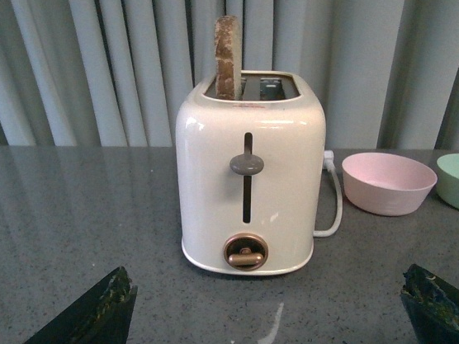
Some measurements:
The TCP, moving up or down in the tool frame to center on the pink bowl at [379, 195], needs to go 122 millimeters down.
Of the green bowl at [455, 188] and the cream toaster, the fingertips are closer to the cream toaster.
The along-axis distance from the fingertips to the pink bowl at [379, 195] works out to 266 millimeters.
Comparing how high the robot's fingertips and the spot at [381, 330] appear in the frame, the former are higher.
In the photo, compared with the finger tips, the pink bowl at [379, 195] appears higher.
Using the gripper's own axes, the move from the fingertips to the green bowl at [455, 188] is 276 millimeters right, 125 millimeters down and 291 millimeters forward.
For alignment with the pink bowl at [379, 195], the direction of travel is right.
